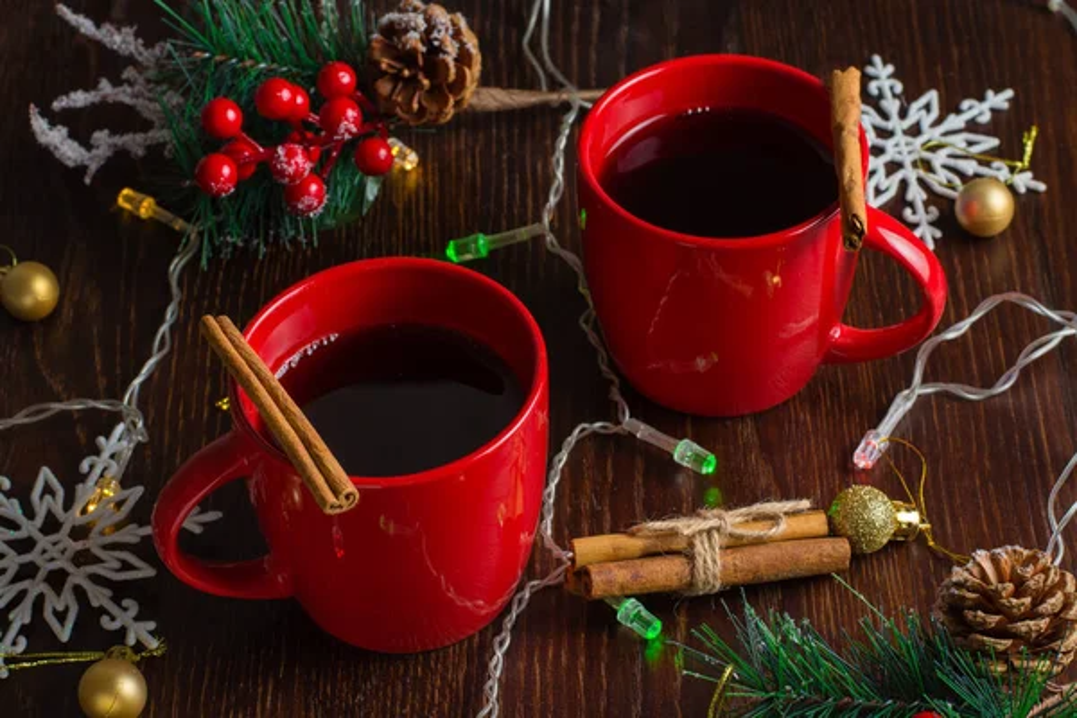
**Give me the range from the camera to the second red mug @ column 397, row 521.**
Roughly 22.9 inches from the viewpoint.

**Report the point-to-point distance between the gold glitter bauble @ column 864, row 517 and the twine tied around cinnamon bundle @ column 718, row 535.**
I get 1.7 inches.

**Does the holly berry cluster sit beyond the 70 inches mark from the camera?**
No

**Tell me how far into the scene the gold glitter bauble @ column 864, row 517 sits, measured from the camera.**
25.5 inches, roughly.

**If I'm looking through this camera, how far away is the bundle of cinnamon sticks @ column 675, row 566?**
Approximately 25.2 inches.

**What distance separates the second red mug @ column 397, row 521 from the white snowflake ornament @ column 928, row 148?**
Roughly 10.7 inches in a straight line.

